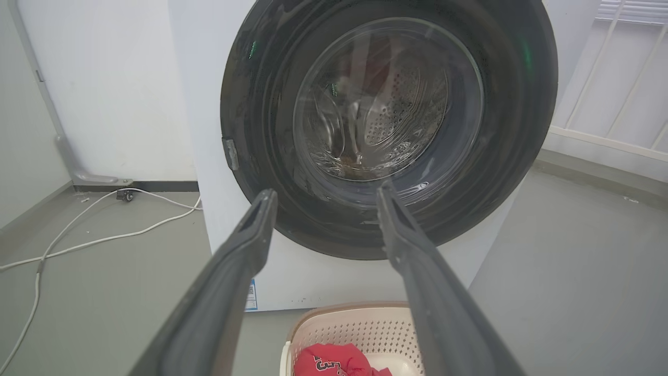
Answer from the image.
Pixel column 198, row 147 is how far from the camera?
0.385 m.
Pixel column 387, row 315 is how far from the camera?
0.508 m.
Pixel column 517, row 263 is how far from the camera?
0.799 m.
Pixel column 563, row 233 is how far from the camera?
0.939 m.
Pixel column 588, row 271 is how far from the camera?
0.769 m.
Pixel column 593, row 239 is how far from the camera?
0.908 m.
